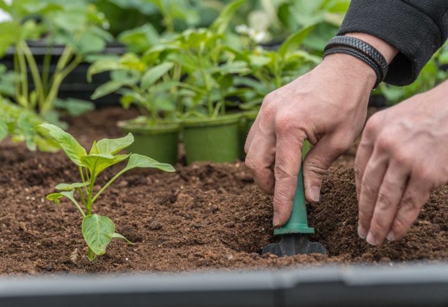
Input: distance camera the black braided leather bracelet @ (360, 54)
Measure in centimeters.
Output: 88.0
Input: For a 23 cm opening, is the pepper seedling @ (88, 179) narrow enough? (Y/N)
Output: Y
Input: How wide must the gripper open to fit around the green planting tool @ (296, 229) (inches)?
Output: 2.0
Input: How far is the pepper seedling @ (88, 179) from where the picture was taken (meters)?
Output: 0.920
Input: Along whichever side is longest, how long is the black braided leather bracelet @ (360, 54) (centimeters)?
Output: 6.1
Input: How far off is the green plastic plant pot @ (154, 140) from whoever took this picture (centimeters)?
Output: 130.9
